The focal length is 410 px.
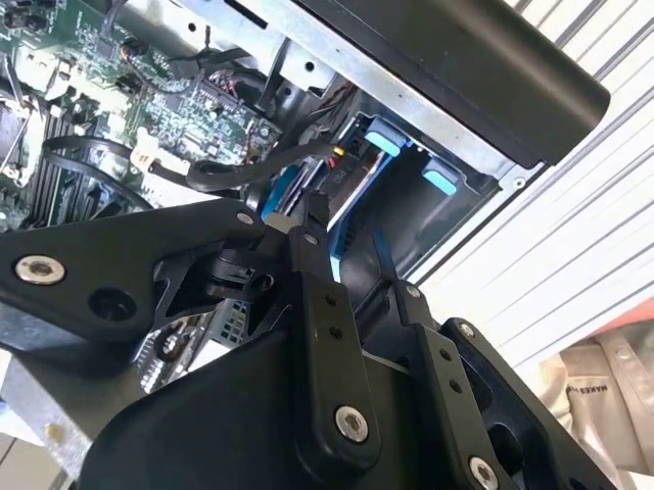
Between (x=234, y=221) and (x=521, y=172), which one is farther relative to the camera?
(x=521, y=172)

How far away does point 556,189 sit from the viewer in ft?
1.117

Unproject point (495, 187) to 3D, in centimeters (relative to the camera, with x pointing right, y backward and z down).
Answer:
(7.3, -17.4, -2.5)

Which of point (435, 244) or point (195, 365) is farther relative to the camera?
point (195, 365)

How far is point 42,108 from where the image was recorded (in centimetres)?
33.1

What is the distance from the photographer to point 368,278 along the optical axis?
0.424 feet

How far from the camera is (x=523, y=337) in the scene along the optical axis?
0.449 meters

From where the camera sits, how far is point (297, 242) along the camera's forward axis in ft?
0.372

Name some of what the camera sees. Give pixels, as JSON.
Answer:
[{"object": "black wire", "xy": [245, 172]}]

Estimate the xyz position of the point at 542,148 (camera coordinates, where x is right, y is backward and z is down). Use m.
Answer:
(0.083, -0.154, -0.037)

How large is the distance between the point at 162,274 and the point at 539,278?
39.8 cm

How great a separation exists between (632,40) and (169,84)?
0.331 metres

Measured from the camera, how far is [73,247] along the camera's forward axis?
0.072 metres

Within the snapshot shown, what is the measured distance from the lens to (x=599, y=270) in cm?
38.3

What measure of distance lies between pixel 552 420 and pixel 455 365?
2.6cm

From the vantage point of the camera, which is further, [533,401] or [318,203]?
[318,203]

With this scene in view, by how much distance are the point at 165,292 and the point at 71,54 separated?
1.019 ft

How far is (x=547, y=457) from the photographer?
0.081 metres
